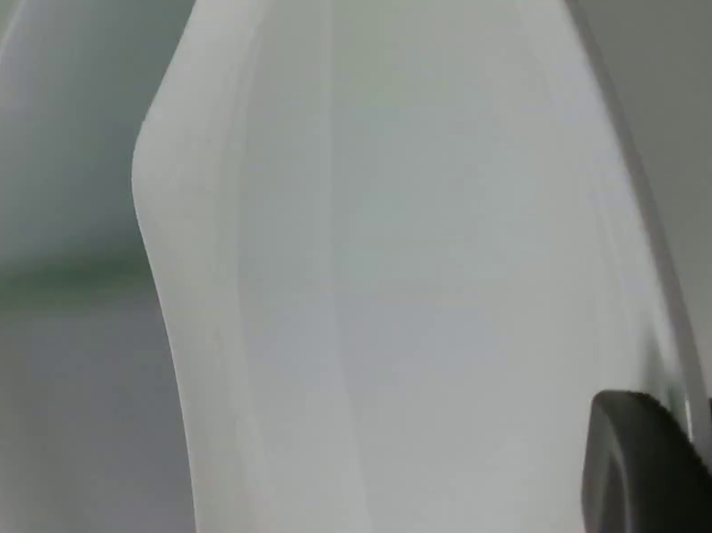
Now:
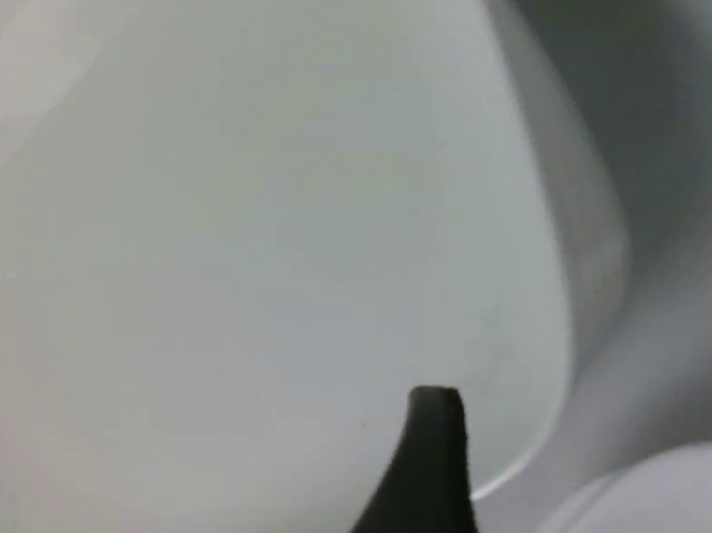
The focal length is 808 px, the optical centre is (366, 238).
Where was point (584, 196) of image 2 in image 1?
out of view
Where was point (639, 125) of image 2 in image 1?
out of view
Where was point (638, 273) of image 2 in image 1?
out of view
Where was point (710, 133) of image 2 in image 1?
out of view
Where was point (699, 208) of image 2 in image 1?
out of view
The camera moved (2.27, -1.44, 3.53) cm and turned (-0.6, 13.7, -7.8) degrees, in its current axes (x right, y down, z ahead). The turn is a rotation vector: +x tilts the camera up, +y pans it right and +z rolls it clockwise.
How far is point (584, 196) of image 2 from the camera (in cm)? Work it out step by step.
Match in image 1: out of view, so can't triangulate
Estimated depth ≈ 20.8 cm
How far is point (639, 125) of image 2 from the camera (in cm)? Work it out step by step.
Match in image 1: out of view, so can't triangulate
Estimated depth ≈ 24.6 cm
